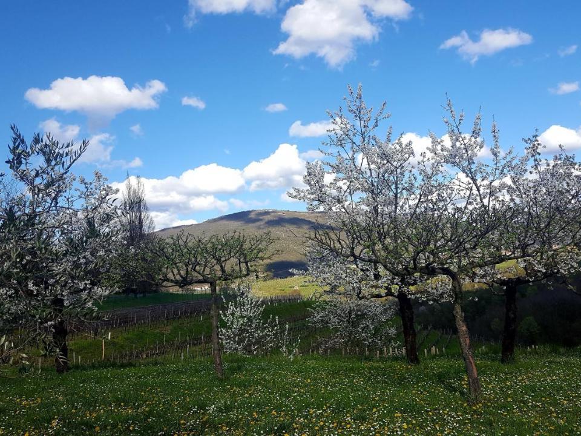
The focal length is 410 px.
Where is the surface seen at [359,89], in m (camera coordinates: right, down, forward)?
(3.74, -6.94, 21.91)

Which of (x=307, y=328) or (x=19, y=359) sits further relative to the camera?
(x=307, y=328)

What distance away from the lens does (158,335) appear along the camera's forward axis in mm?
52996

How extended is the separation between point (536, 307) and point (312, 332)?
28.5m

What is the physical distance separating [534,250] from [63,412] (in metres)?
21.3

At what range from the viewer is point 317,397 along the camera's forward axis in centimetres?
1527

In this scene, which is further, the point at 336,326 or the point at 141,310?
the point at 141,310

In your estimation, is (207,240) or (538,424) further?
(207,240)

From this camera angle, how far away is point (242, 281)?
105 feet

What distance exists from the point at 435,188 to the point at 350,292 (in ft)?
27.8

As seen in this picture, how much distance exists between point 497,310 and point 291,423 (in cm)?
4276

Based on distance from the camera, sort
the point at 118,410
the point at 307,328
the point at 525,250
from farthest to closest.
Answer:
the point at 307,328 → the point at 525,250 → the point at 118,410

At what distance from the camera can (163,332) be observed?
54.0 meters

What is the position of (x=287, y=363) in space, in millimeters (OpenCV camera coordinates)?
(-184, 8836, 24739)

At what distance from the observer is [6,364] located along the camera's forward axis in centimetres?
716

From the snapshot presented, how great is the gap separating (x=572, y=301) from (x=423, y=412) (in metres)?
35.5

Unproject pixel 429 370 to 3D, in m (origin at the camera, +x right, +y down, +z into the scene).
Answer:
(6.62, 7.25, 19.08)

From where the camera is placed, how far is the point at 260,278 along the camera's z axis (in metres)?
22.9

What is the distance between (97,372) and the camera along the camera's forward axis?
80.1 ft

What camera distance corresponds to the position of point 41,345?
830cm

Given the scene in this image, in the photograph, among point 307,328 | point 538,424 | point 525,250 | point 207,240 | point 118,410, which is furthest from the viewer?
point 307,328

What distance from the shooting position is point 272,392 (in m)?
16.5

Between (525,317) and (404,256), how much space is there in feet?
109
